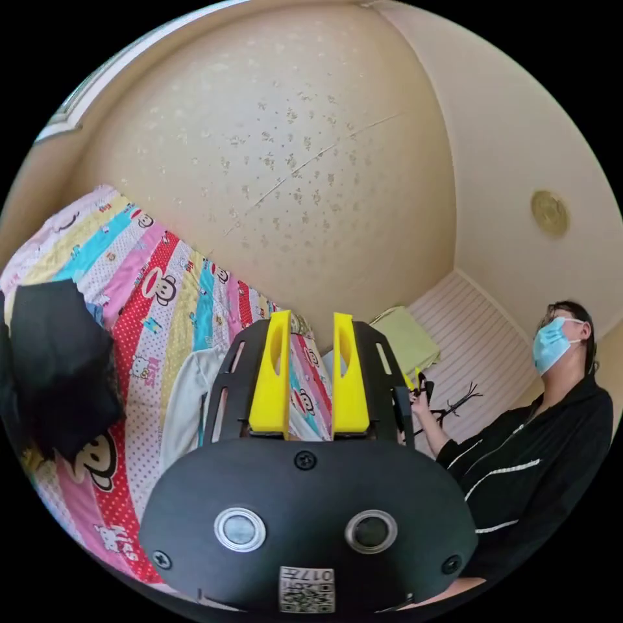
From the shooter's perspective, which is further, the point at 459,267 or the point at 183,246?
the point at 459,267

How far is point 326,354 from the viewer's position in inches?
114.34

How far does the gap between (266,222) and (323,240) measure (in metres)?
0.57

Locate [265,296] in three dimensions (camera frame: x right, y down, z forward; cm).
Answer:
(-52.3, -22.0, 183.3)

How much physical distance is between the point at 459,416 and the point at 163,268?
12.017 ft

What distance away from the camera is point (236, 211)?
1.20 metres

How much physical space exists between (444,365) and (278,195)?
3.08 meters

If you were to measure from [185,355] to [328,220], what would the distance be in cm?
152.9

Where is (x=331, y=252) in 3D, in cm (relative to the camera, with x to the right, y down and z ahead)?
(15.9, -66.5, 178.1)

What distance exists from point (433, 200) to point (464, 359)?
233.8 centimetres

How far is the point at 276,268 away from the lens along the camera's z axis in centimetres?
167.4

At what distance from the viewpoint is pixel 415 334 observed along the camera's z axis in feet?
8.23

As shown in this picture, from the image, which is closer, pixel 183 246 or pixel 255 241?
pixel 183 246

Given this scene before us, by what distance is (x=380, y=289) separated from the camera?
7.990 feet

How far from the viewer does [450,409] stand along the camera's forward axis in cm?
201.8

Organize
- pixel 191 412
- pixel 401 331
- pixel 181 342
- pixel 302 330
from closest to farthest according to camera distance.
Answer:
pixel 191 412
pixel 181 342
pixel 302 330
pixel 401 331

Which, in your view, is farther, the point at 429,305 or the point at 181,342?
the point at 429,305

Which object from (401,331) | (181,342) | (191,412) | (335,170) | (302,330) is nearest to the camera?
(191,412)

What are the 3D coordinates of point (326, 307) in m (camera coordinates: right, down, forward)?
(0.131, -0.129, 2.275)

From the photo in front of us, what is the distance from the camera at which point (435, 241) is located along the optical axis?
2.20m

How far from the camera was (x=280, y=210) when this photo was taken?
4.352ft

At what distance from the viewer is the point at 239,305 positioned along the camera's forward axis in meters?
1.35

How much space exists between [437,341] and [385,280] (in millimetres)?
1385
